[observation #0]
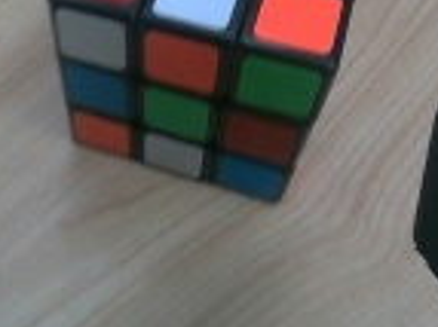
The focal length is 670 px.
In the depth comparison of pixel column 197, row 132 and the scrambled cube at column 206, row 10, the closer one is the scrambled cube at column 206, row 10.
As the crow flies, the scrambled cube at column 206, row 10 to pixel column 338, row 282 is 74 mm.
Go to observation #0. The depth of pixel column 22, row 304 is 150 mm.
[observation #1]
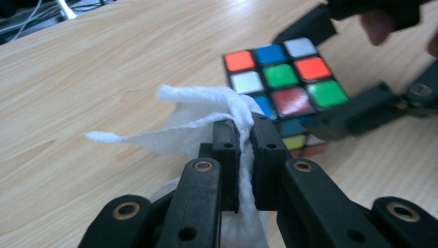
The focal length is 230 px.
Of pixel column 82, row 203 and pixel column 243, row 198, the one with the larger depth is pixel column 82, row 203.
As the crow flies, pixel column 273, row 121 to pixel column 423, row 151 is 139 mm.
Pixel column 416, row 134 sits 176 mm from the camera.
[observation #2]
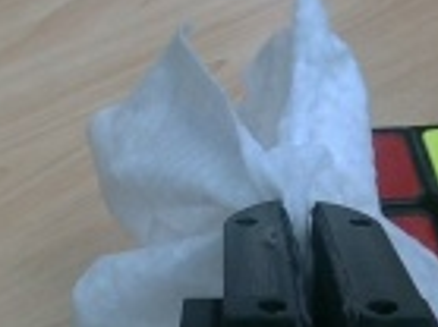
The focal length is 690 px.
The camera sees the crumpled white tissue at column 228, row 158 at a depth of 109 mm.
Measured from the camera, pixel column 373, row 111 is 253 mm away.
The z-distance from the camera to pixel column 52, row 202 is 222 mm.
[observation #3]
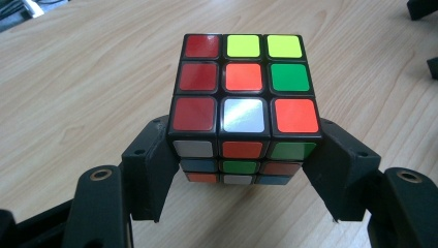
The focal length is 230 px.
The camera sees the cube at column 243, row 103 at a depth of 85 mm.
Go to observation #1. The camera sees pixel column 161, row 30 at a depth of 280 mm.
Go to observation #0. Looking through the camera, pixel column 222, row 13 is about 124 mm away.
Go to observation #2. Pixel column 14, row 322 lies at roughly 194 mm from the camera.
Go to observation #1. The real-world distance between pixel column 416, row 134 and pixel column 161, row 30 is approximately 280 mm.
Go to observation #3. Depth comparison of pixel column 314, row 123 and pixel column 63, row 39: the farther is pixel column 63, row 39.
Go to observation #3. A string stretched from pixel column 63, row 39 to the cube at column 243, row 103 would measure 256 mm.
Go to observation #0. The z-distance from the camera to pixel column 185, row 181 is 170 mm.
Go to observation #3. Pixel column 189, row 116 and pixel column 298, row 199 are 100 mm apart.
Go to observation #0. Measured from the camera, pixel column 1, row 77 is 178 mm away.
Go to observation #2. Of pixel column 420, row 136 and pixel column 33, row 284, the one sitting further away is pixel column 33, row 284.
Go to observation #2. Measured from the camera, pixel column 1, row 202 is 222 mm away.
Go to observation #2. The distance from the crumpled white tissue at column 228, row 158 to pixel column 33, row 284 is 115 mm.
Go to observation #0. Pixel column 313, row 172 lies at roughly 175 mm from the camera.
